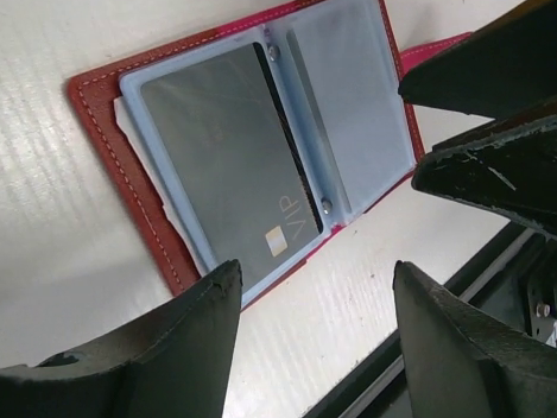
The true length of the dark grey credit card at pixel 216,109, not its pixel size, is 84 mm.
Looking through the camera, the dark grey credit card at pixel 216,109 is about 170 mm away.
